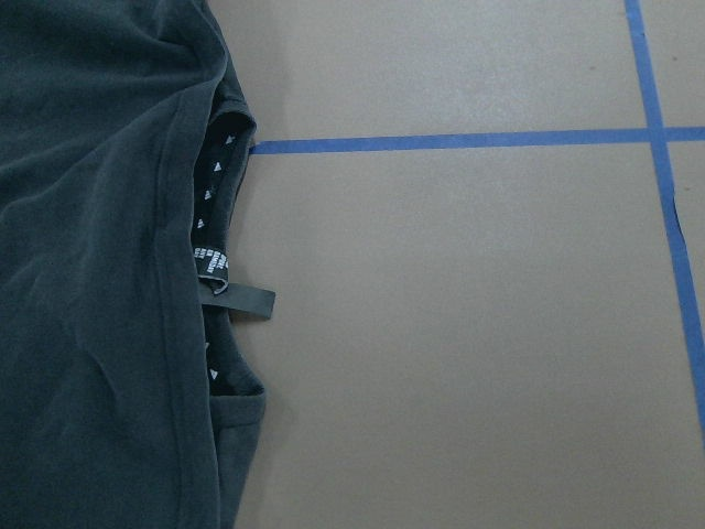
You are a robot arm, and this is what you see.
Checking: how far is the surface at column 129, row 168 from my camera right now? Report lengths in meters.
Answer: 0.312
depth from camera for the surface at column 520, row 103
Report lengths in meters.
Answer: 0.338
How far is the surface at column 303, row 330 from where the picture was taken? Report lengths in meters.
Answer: 0.304
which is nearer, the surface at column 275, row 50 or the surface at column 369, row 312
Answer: surface at column 369, row 312
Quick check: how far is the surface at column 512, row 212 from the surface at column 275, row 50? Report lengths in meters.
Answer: 0.202
